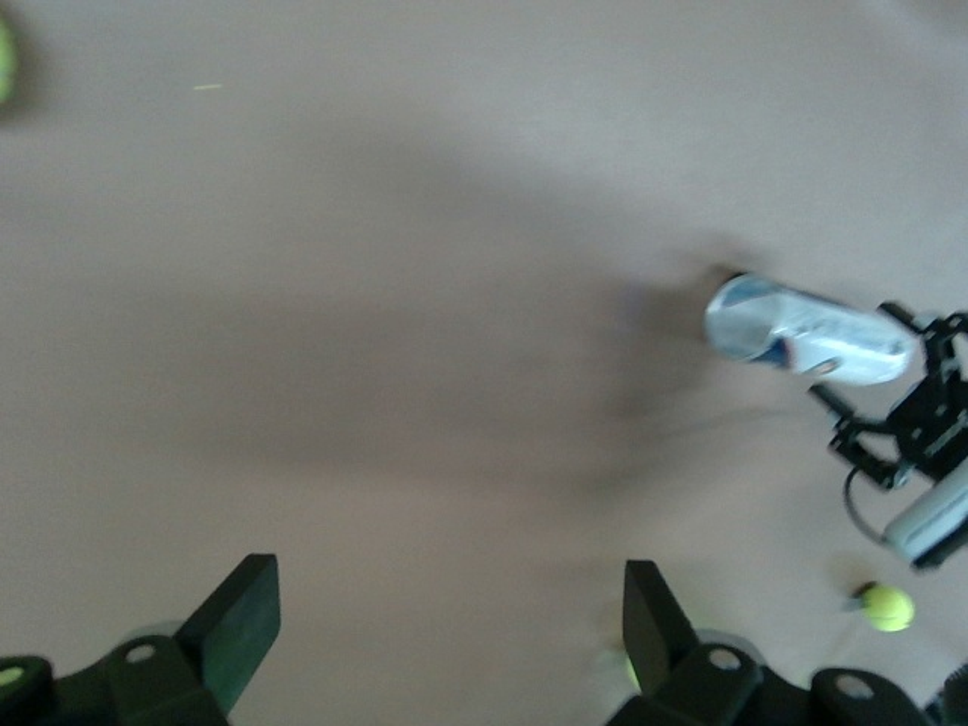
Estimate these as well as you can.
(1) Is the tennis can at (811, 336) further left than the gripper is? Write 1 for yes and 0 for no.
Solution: 0
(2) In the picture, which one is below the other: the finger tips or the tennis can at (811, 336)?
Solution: the finger tips
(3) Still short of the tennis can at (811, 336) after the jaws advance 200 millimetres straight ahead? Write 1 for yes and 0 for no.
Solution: 1
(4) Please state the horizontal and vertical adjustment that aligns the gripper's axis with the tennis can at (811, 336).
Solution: 276 millimetres to the right, 61 millimetres up
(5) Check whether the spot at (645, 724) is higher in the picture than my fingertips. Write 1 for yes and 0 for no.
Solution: 0
